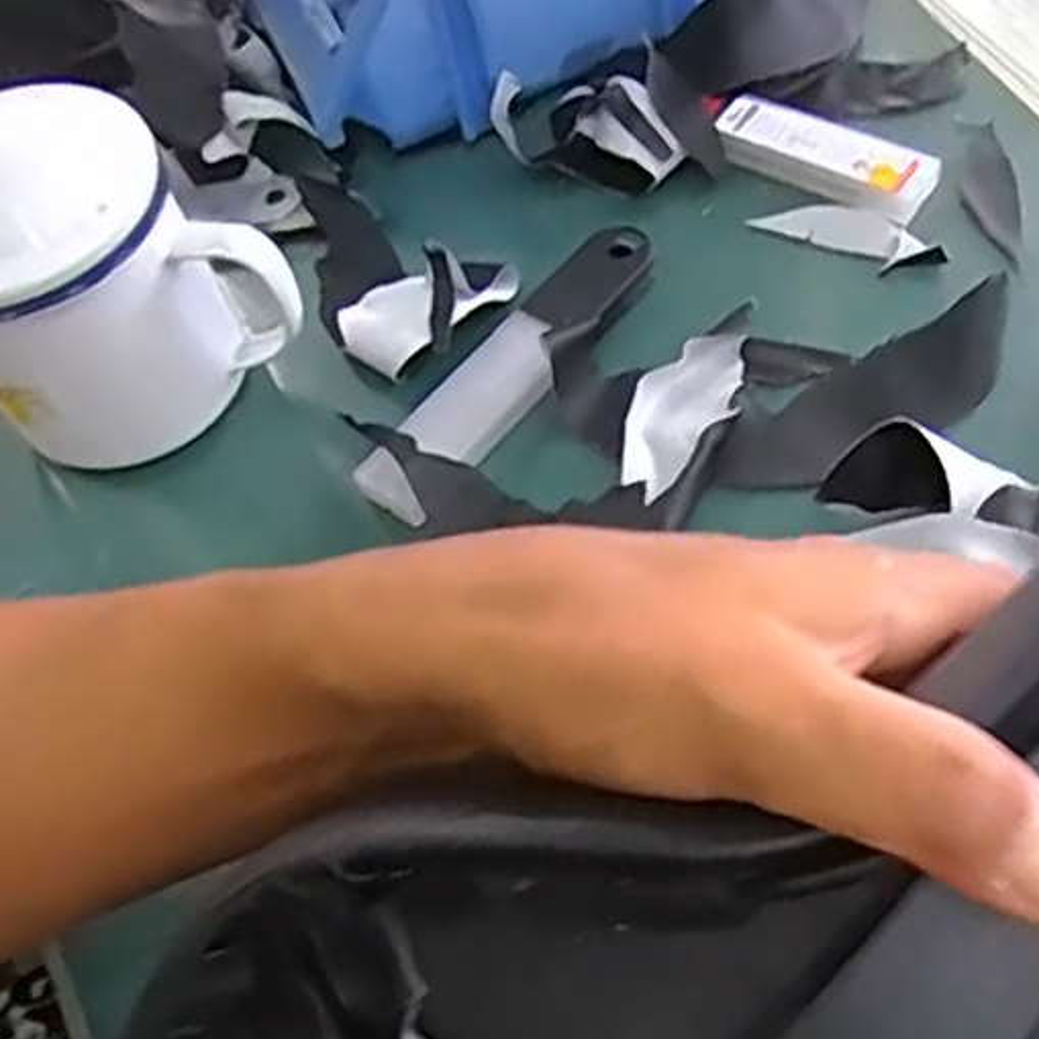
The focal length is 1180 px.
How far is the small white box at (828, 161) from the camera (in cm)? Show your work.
Edge pixels: (715, 121), (933, 194)
Physical size: about 8.2 cm
Size in pixels = sqrt((933 - 715)^2 + (194 - 121)^2) = 230 px
Depth = focal length * physical size / size in pixels = 1180 * 8.2 / 230 = 42.1 cm
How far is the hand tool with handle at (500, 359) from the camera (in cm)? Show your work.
Edge pixels: (646, 237), (378, 507)
Physical size: about 12.2 cm
Size in pixels = sqrt((646 - 378)^2 + (507 - 237)^2) = 380 px
Depth = focal length * physical size / size in pixels = 1180 * 12.2 / 380 = 37.9 cm
